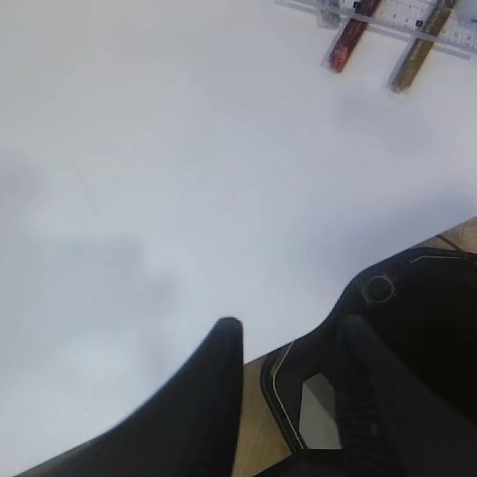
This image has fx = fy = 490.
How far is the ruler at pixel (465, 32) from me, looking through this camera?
about 38.5 cm

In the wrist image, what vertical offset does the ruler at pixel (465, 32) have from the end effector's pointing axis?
7.3 cm up

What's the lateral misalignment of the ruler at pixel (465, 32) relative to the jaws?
13.9 cm to the right

